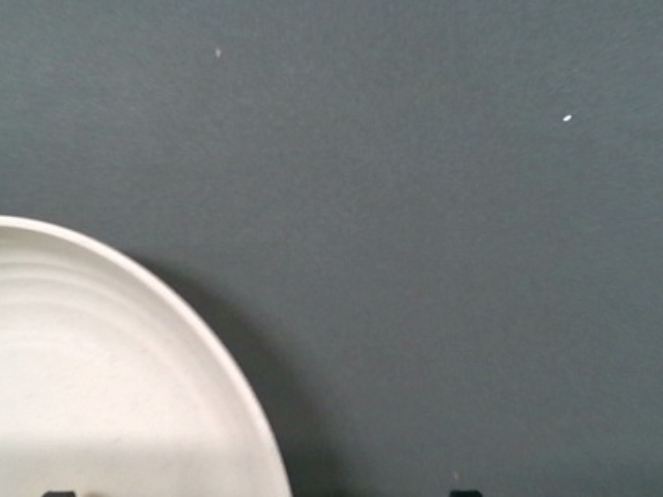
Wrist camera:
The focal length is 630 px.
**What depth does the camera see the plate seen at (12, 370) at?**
roughly 19.6 cm

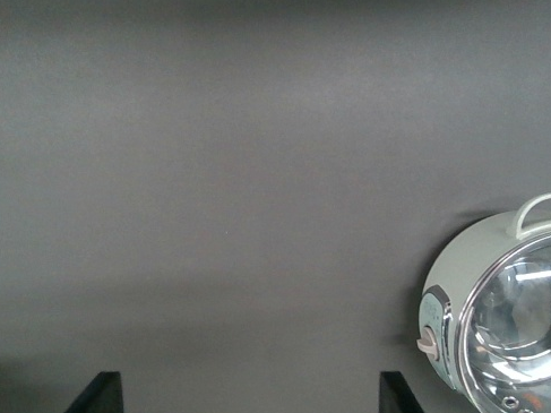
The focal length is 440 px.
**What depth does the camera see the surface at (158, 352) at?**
roughly 59.7 cm

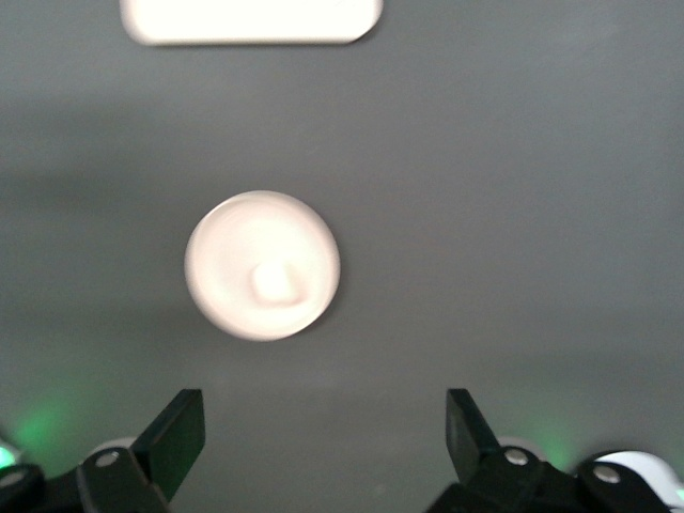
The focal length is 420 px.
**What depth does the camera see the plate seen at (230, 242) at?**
roughly 55.3 cm

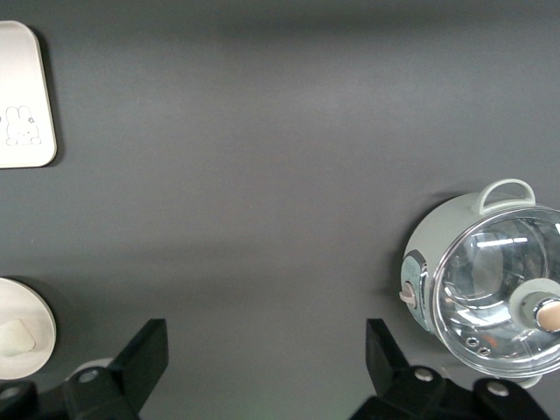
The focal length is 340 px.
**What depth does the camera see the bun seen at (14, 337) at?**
roughly 61.1 cm

